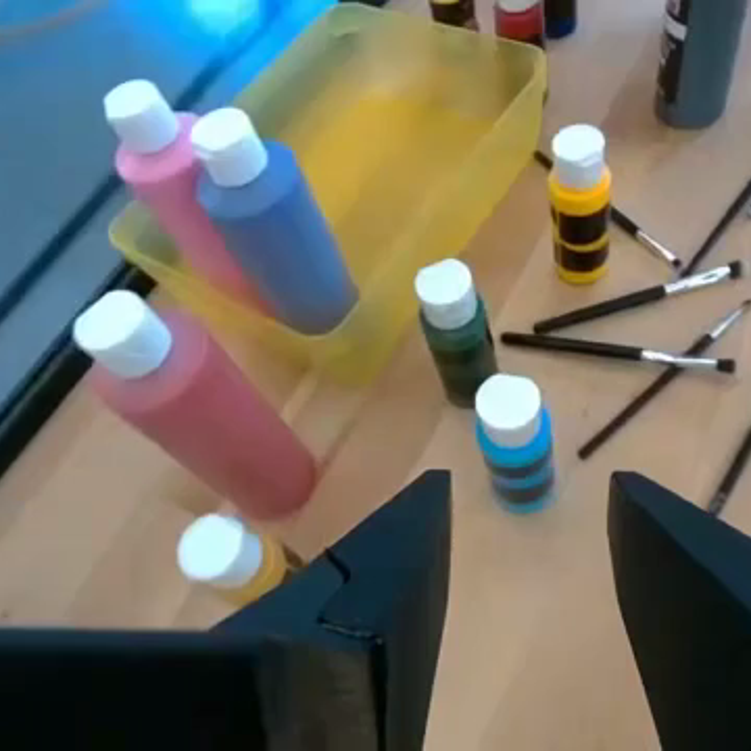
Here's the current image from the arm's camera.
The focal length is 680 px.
- Real dimensions only: which is smaller, the pink bottle at column 163, row 376 or the yellow-and-black small bottle at column 580, row 178?
A: the yellow-and-black small bottle
B: the pink bottle
- A
- I need the image direction: is the yellow-and-black small bottle at column 580, row 178 up or down from the pink bottle at column 163, row 376 in this shot?
A: down
B: up
- B
- The yellow-and-black small bottle at column 580, row 178 stays put; if you carried the white cap at column 122, row 334 there, would you move it right or left across the image?
A: left
B: right
- B
- Compared with the pink bottle at column 163, row 376, is the yellow-and-black small bottle at column 580, row 178 on the right or the left in the picture?
A: right
B: left
- A
- Robot gripper fingers open to 6 cm: is the white cap at column 122, row 334 too wide to fit between them?
A: Yes
B: No
- B
- To be placed on the yellow-and-black small bottle at column 580, row 178, does the white cap at column 122, row 334 have to go down or up in the frame?
A: up
B: down
- A
